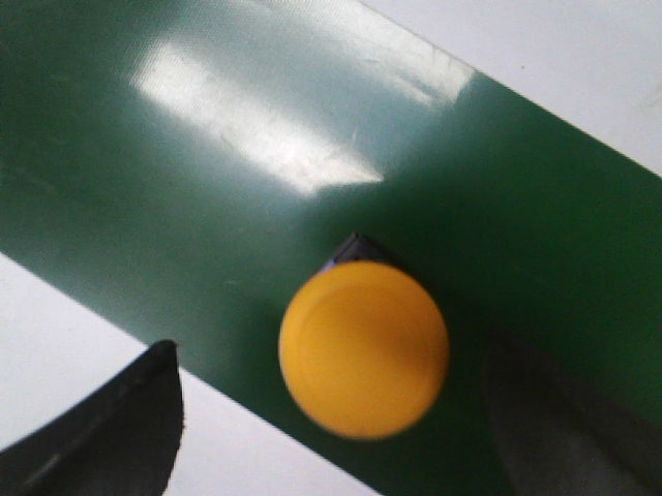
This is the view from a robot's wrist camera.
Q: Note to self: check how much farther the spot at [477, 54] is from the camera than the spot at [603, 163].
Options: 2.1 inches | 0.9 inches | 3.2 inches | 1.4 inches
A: 2.1 inches
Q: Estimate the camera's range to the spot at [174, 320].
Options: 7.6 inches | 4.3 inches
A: 7.6 inches
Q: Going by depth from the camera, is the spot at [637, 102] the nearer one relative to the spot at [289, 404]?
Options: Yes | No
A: No
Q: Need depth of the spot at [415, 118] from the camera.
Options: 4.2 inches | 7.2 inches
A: 7.2 inches
